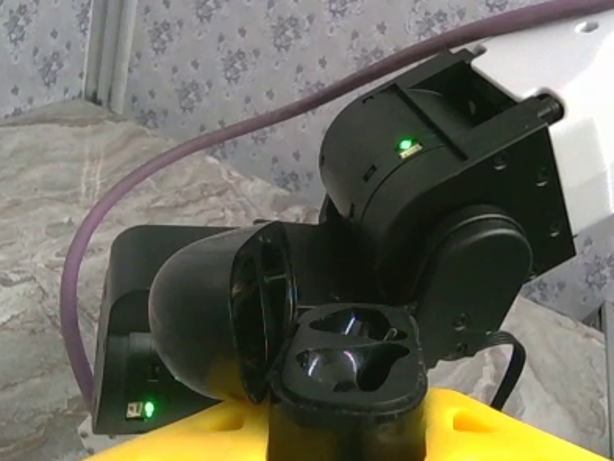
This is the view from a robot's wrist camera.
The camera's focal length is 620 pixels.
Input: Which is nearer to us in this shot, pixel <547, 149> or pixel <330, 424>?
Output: Pixel <330, 424>.
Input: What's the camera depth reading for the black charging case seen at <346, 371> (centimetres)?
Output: 8.3 cm.
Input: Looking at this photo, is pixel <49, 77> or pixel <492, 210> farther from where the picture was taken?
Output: Pixel <49, 77>.
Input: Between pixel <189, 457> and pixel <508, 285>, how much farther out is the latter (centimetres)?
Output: 11.2 cm.
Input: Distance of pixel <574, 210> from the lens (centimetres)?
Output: 19.4 cm.
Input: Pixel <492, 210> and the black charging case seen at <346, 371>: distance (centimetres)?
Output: 11.2 cm.
